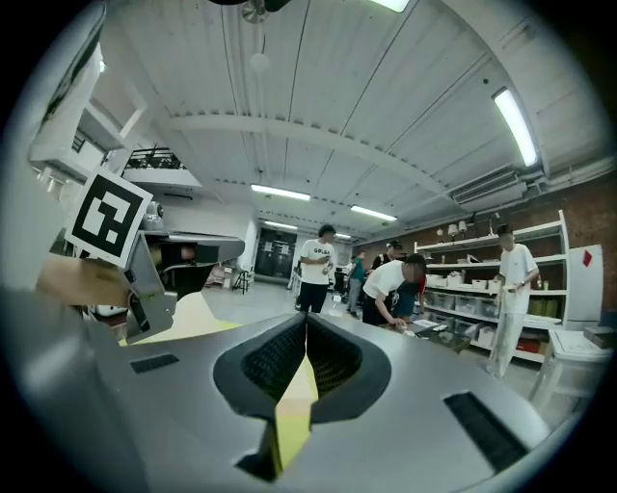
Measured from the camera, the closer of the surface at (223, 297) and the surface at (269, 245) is the surface at (223, 297).
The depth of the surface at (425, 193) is 2.48 meters.
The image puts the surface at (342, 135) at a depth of 1.71 meters.
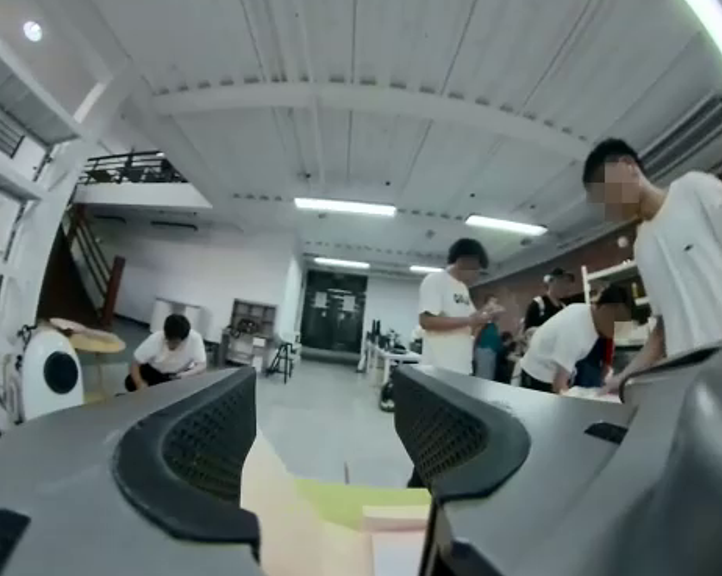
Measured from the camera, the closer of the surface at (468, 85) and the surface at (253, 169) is the surface at (468, 85).
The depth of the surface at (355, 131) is 1.97 meters.
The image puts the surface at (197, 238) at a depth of 4.10 meters.
